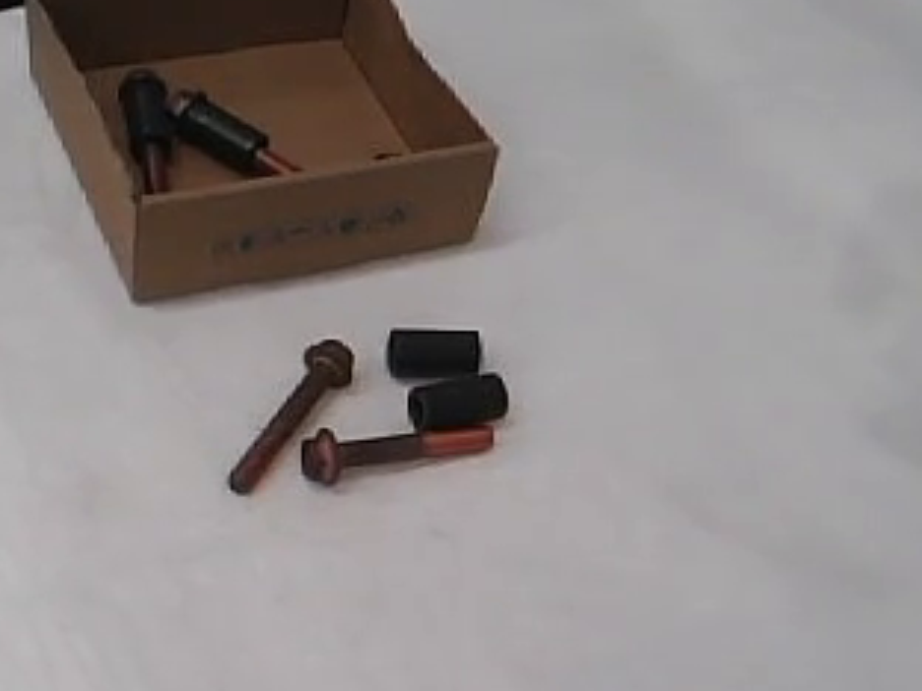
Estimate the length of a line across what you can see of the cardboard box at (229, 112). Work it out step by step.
Actual size ≈ 15.3 cm
Opposite edges: (63, 139), (440, 78)
Apparent size = √((440 − 63)² + (139 − 78)²) = 382 px
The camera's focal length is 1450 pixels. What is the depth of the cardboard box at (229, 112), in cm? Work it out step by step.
Depth = focal length × actual size / apparent size = 1450 × 15.3 / 382 = 58.1 cm
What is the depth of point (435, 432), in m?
0.52
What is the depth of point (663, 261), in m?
0.59
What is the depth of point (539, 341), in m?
0.56
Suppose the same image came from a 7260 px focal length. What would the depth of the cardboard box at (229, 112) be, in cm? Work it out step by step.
Depth = focal length × actual size / apparent size = 7260 × 15.3 / 382 = 290.8 cm
